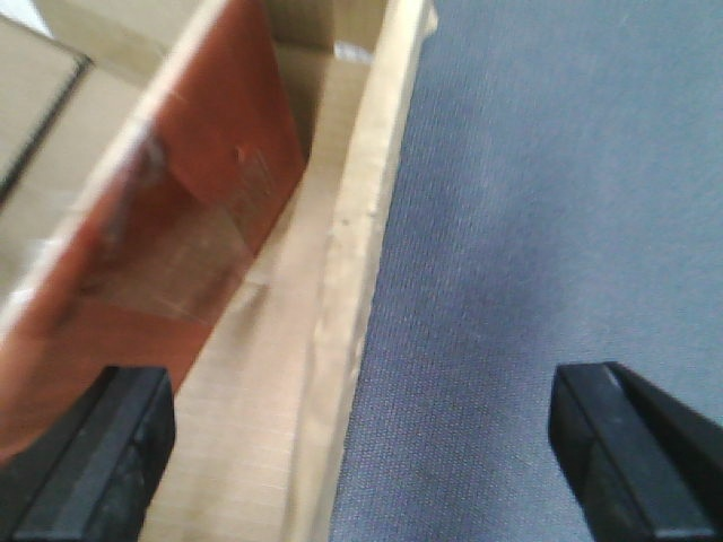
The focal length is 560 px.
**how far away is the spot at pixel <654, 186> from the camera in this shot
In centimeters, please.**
I'd say 29.4 cm.

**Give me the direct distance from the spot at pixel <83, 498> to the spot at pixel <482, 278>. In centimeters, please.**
Estimated: 23.4 cm.

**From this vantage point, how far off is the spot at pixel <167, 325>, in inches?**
8.0 in from the camera.

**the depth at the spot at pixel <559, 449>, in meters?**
Approximately 0.104 m.

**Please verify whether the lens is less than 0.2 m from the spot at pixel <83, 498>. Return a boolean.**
True

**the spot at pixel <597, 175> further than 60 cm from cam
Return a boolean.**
False

